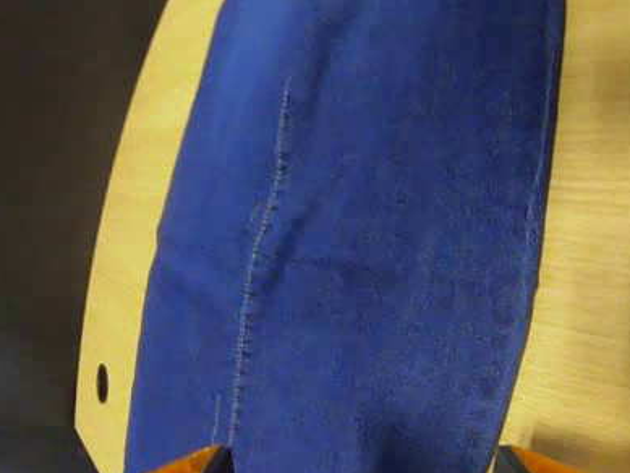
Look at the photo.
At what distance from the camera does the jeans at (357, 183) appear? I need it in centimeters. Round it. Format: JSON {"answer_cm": 28}
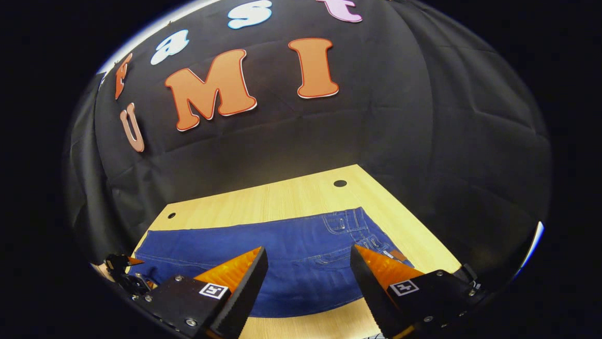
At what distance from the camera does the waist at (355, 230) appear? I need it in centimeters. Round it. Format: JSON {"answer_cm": 38}
